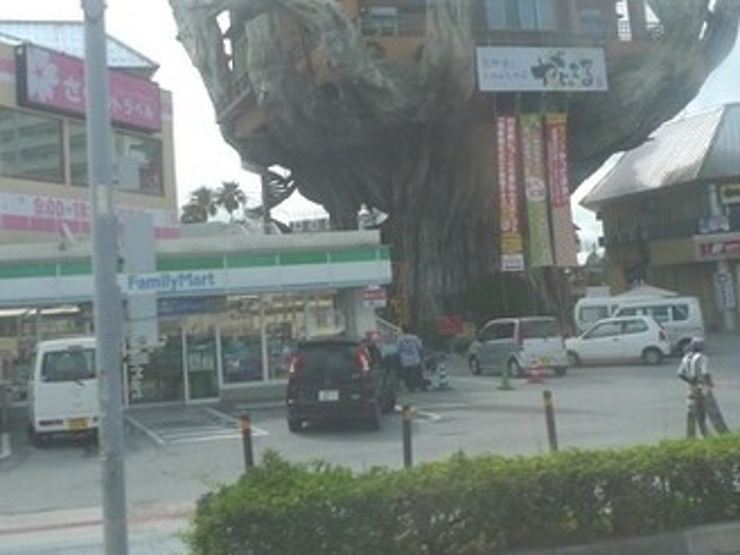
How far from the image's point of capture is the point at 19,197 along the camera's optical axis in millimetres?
26199

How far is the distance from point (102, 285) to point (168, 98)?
24339 mm

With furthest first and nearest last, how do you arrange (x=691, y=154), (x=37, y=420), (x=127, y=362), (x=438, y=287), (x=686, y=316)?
(x=691, y=154) > (x=438, y=287) > (x=686, y=316) > (x=127, y=362) > (x=37, y=420)

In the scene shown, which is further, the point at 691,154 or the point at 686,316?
the point at 691,154

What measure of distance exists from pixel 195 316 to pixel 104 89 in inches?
718

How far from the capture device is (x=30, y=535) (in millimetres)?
12050

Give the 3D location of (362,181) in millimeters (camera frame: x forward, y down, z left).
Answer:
(49020, -4315, 363)

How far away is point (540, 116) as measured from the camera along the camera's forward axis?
43549mm

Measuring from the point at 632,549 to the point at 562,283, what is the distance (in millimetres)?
36303

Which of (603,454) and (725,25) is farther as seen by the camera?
(725,25)

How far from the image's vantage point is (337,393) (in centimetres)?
1975

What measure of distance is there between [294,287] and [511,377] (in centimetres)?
810

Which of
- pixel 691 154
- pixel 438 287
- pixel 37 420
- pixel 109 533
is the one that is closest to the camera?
pixel 109 533

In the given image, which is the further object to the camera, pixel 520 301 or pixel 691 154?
pixel 691 154

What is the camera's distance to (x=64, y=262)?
2426 cm

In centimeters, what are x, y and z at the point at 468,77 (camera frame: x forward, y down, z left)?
(4111, -752, -368)

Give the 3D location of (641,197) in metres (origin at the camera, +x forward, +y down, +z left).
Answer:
(57.77, -4.20, -13.95)

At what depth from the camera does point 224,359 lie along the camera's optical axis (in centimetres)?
2670

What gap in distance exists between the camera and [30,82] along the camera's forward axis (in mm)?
26310

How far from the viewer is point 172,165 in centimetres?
3140

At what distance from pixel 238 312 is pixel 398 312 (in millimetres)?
19389

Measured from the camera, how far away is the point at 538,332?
105ft

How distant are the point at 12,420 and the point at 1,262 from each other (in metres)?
3.46
